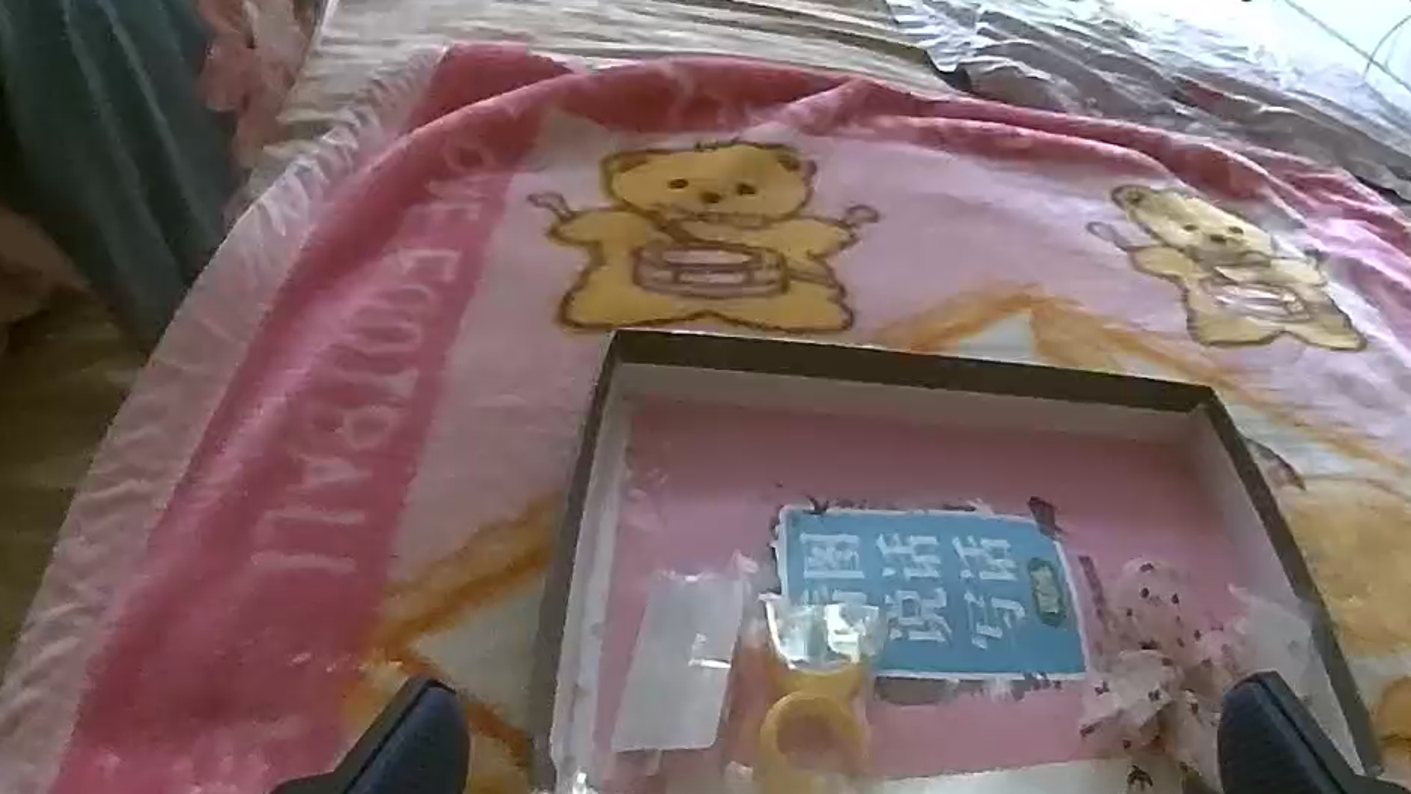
<question>What's your best estimate of how long the blue card is? Tell me briefly.</question>
<answer>121mm or so.</answer>
<question>Estimate the camera's range to the blue card. Answer in a sentence.</question>
<answer>It's roughly 369mm from the lens.</answer>
<question>Could you tell me how far apart the blue card seen at <975, 593> and the blanket seen at <316, 512> really are? Answer in a sentence.</question>
<answer>It's about 278mm.</answer>
